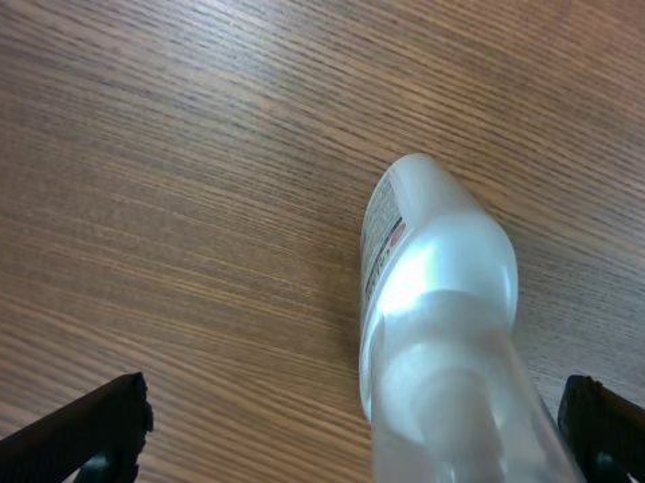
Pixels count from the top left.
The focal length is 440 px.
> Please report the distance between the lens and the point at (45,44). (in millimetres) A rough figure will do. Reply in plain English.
I'd say 178mm.
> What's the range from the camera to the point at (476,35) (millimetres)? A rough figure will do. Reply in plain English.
The camera is 158mm from the point at (476,35).
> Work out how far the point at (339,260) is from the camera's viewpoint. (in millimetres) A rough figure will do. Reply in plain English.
195mm from the camera.
